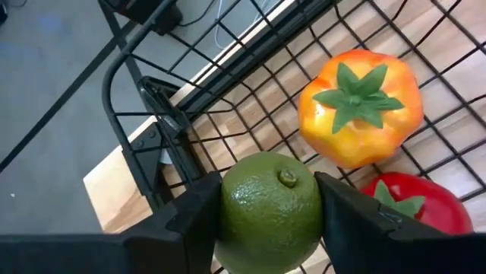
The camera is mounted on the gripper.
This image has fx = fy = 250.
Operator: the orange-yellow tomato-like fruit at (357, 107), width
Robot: 75mm
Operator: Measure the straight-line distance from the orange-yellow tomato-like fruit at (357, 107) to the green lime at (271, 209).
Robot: 96mm
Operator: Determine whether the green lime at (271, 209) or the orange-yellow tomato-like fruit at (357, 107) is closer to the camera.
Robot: the green lime
